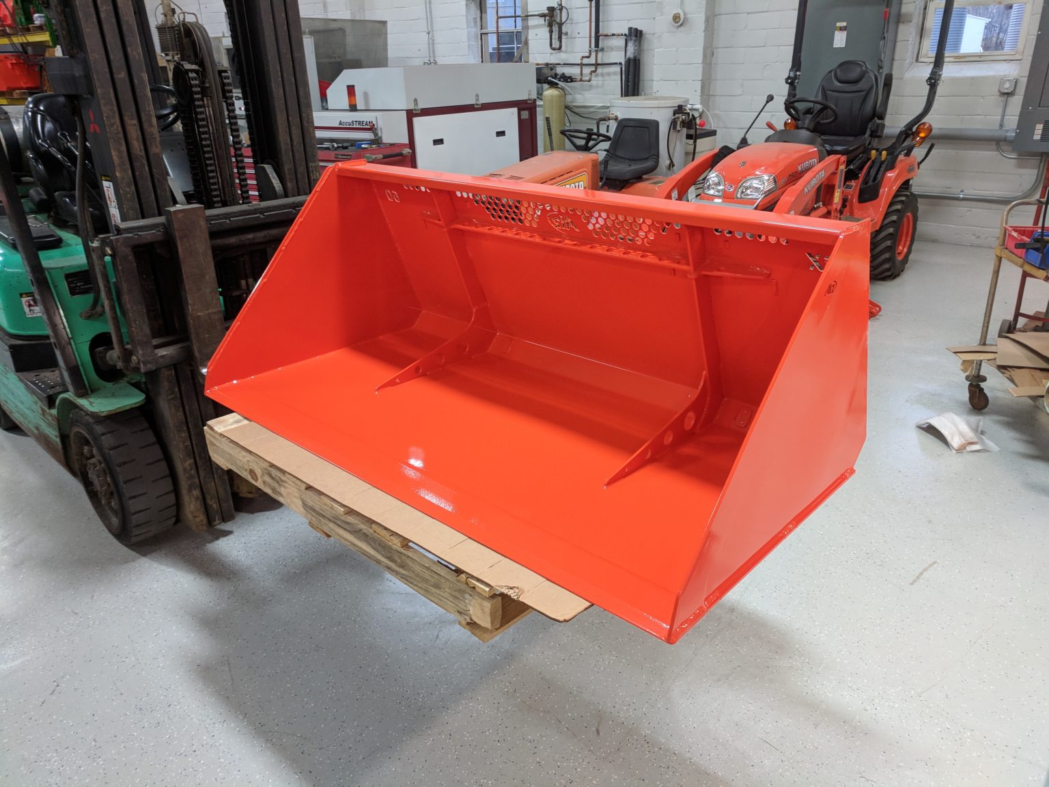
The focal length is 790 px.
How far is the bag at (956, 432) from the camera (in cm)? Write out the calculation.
Opposite edges: (916, 426), (996, 446)
Real size ≈ 35.6 cm
Size in the image = √((996 - 916)² + (446 - 426)²) = 82 px
Depth = focal length · real size / size in the image = 790 · 35.6 / 82 = 343.0 cm
